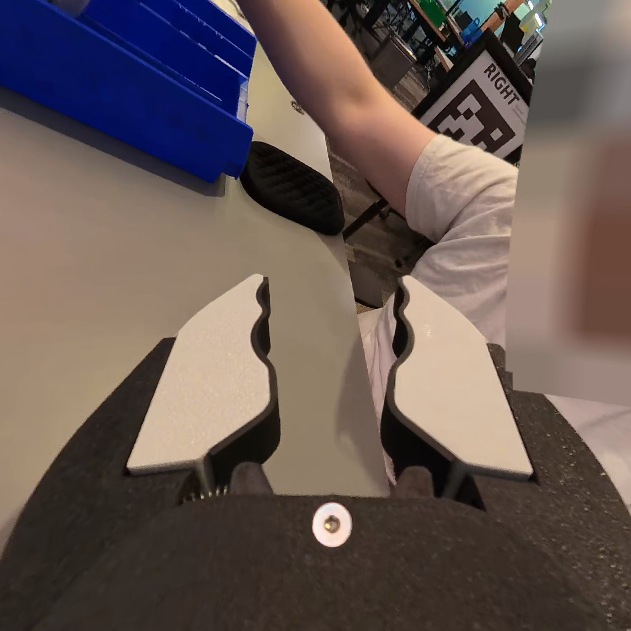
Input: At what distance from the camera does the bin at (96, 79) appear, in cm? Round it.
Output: around 29 cm
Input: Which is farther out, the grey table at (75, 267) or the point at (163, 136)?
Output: the point at (163, 136)
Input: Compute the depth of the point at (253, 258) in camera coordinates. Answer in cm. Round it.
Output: around 40 cm
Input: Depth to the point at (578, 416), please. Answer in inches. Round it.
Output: around 12 in
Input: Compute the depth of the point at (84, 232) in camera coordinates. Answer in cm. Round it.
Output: around 29 cm
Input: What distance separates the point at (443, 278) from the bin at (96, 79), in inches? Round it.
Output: around 17 in
